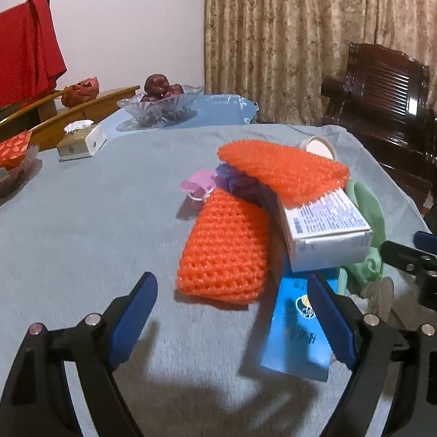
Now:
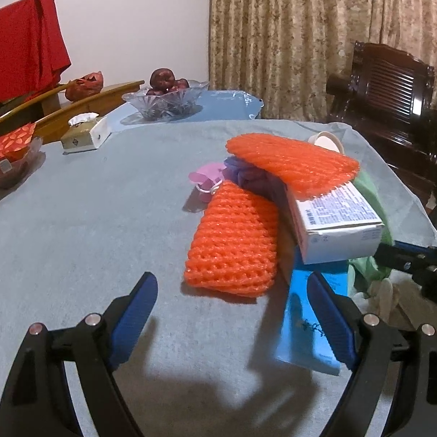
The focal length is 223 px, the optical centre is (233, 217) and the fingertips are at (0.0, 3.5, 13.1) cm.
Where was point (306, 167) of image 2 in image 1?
[294, 175]
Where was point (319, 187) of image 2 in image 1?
[307, 195]
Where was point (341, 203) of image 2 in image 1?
[329, 210]
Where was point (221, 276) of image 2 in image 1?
[212, 284]
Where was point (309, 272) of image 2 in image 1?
[298, 278]
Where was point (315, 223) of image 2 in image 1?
[302, 232]
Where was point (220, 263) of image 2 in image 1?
[210, 272]
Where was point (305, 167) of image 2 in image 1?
[293, 175]
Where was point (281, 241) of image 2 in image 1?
[273, 248]
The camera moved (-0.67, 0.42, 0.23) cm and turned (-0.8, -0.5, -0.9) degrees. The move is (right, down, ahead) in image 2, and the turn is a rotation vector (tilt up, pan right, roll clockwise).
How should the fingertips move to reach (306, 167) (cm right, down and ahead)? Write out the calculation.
In image 1: (294, 175)
Lens distortion: small
Without the rotation = (294, 175) rotated by (0.8, 0.5, 0.9) degrees = (297, 173)
Parallax in x = 297 - 306 = -9 px, too small to triangulate
Depth ≈ 16.3 cm
Right of the camera ≈ 5.7 cm
Down from the camera ≈ -3.9 cm
Offset = (right, down, depth) - fingertips = (5.7, -3.9, 16.3) - (0.0, 3.5, 13.1) = (5.7, -7.4, 3.2) cm
Is that point where the fingertips would close? no
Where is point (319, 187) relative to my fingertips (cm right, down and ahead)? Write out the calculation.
In image 1: (307, 195)
Lens distortion: small
Without the rotation = (307, 195) rotated by (0.8, 0.5, 0.9) degrees = (310, 193)
Parallax in x = 310 - 319 = -9 px, too small to triangulate
Depth ≈ 15.1 cm
Right of the camera ≈ 6.2 cm
Down from the camera ≈ -2.2 cm
Offset = (right, down, depth) - fingertips = (6.2, -2.2, 15.1) - (0.0, 3.5, 13.1) = (6.2, -5.7, 2.0) cm
Is that point where the fingertips would close? no
